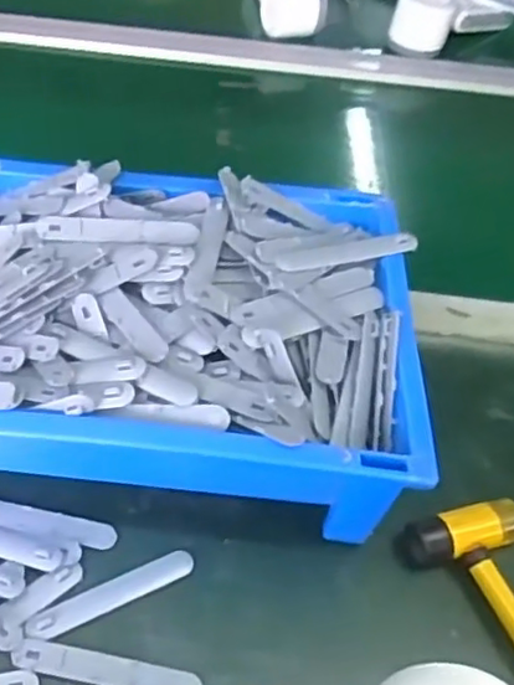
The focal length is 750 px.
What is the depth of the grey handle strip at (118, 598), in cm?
40.4
